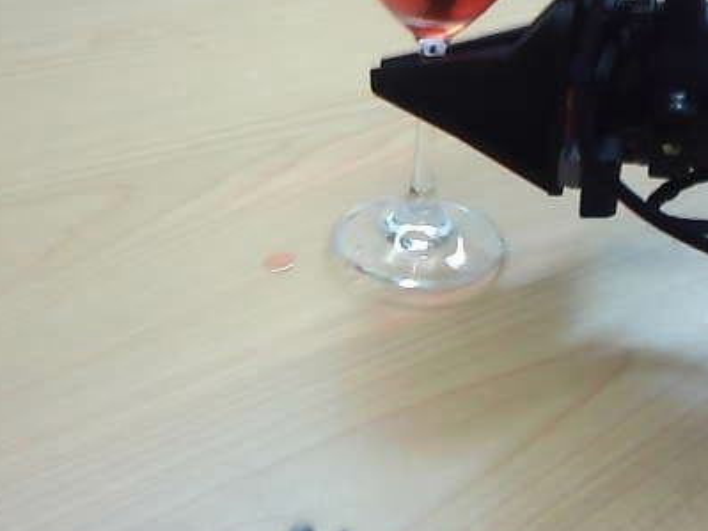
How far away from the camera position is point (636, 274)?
33.3cm

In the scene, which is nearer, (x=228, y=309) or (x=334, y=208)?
(x=228, y=309)

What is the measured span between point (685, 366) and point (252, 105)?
275mm

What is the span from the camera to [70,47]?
1.713 feet

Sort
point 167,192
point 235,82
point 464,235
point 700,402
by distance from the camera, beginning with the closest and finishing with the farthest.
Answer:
point 700,402 → point 464,235 → point 167,192 → point 235,82

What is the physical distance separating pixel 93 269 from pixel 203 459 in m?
0.12

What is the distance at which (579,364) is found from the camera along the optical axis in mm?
293

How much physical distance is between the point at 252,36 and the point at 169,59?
6.2cm

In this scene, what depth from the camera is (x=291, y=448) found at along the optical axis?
267 mm

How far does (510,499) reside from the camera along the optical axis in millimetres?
249

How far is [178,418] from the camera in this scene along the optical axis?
0.28 metres

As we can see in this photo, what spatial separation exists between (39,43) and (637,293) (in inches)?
16.03

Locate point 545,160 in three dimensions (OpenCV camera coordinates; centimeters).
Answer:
(6.6, -3.6, 27.4)

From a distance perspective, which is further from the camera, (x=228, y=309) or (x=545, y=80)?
(x=228, y=309)

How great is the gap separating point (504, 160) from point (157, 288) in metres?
0.15

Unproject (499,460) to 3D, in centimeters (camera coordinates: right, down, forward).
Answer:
(4.7, 6.3, 26.0)

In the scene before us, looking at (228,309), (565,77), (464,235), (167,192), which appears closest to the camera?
(565,77)

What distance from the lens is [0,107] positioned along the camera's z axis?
457 millimetres

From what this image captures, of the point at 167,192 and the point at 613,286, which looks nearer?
the point at 613,286

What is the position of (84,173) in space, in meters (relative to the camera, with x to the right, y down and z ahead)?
(-0.132, -0.045, 0.403)

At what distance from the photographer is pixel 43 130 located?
1.432 ft

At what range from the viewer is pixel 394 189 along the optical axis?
38.8 cm

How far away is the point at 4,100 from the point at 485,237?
0.948 feet
